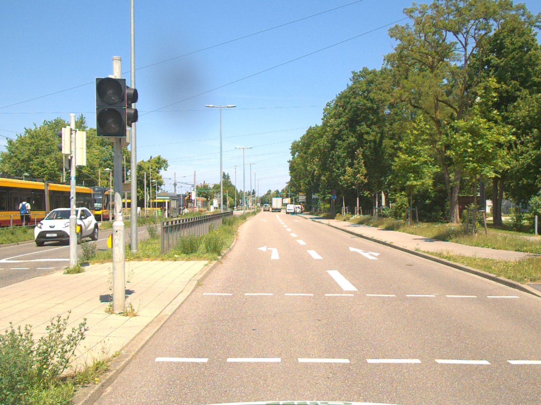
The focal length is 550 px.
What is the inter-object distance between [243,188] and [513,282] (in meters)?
60.6

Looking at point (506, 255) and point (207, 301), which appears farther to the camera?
point (506, 255)

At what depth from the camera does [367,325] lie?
7.09 meters

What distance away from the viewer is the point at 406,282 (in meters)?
11.0

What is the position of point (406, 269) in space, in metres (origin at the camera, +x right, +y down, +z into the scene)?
(3.31, 1.55, 13.20)

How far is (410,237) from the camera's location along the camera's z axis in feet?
80.8

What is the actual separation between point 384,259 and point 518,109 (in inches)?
898

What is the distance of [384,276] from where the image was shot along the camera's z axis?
11.9 metres

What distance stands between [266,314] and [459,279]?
17.4 ft

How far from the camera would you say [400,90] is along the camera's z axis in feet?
113

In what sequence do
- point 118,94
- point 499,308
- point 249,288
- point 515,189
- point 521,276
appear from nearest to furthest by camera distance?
point 118,94, point 499,308, point 249,288, point 521,276, point 515,189

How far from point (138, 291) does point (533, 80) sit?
1338 inches

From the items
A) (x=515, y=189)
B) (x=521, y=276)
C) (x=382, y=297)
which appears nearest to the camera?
(x=382, y=297)

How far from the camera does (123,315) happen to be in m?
7.29

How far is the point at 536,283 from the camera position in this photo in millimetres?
10273

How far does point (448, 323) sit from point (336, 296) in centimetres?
231

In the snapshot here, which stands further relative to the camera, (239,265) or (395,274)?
(239,265)

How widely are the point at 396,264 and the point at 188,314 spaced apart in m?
8.22

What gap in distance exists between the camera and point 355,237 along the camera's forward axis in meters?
27.1

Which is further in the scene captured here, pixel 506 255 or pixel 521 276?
pixel 506 255

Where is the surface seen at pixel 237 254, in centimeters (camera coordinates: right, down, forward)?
(-101, 155, 1700)

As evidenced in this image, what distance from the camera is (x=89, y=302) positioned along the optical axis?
8.11 metres

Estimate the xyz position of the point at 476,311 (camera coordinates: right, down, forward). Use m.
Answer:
(3.04, 1.53, 8.01)
